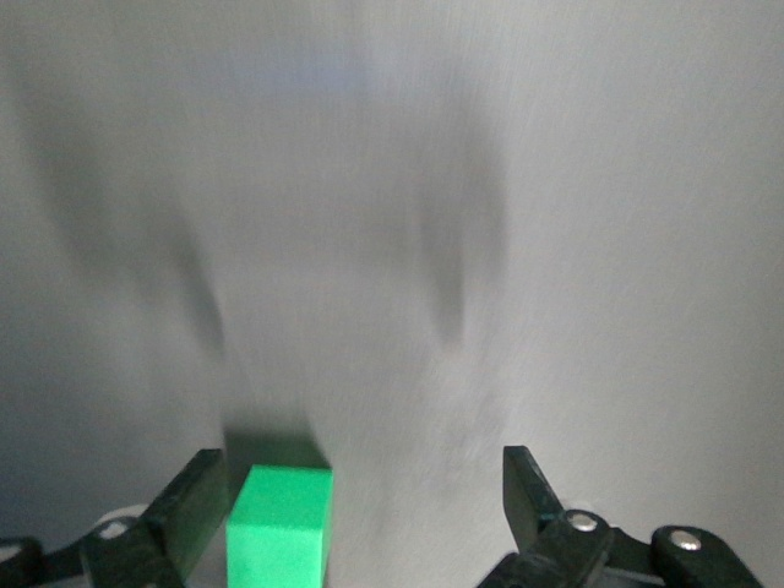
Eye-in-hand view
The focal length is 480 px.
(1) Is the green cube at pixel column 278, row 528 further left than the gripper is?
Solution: yes
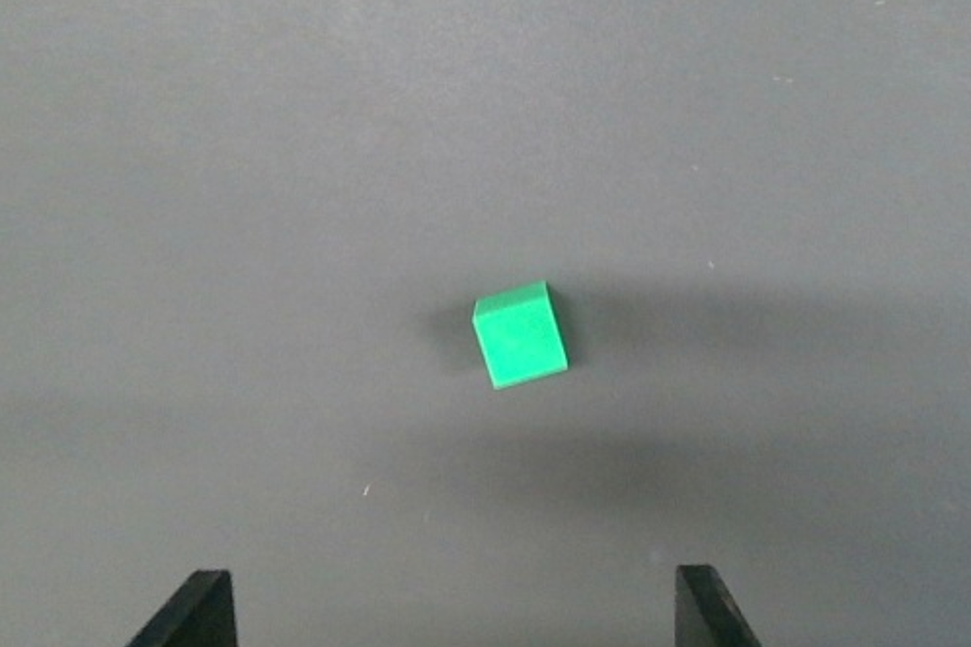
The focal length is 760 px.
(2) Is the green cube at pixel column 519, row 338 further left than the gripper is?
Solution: no
